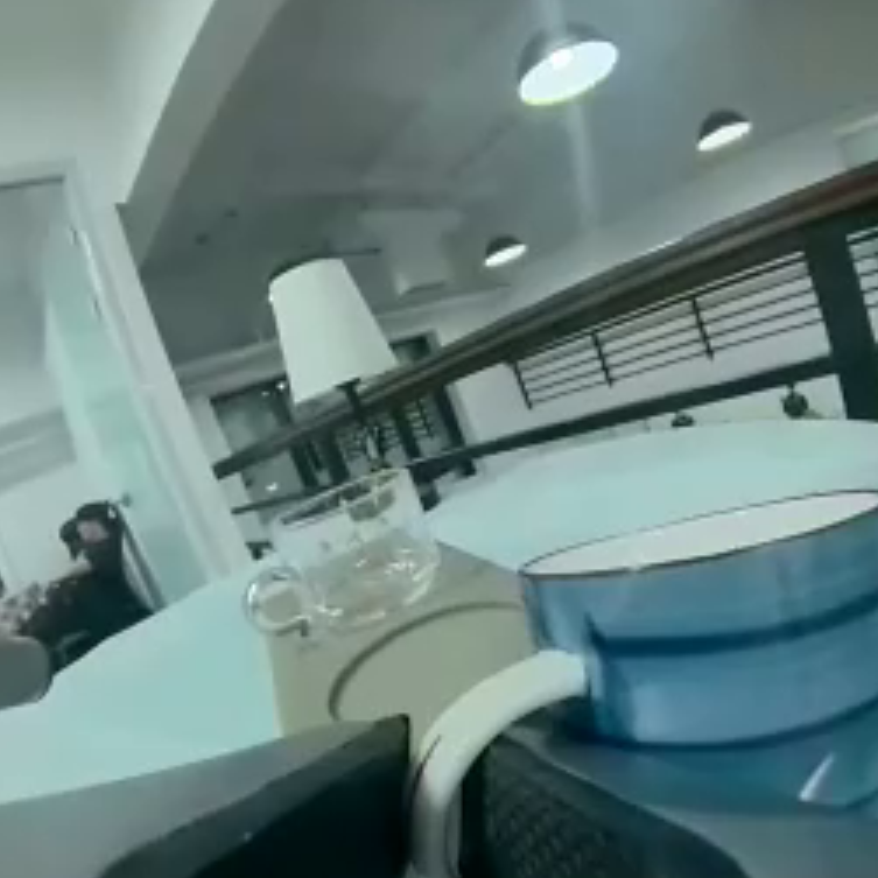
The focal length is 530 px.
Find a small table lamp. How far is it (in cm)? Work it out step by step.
Pixel: (327, 330)
Edges: (290, 272), (362, 416)
Size in pixels = √((362 - 290)² + (416 - 272)²) = 161 px
Actual size ≈ 21.7 cm
Distance from the camera = focal length · actual size / size in pixels = 530 · 21.7 / 161 = 71.4 cm
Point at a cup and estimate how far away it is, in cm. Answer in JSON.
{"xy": [746, 641], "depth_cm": 7.7}
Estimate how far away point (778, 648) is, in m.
0.075
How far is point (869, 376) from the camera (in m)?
0.576
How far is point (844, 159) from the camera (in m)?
3.273
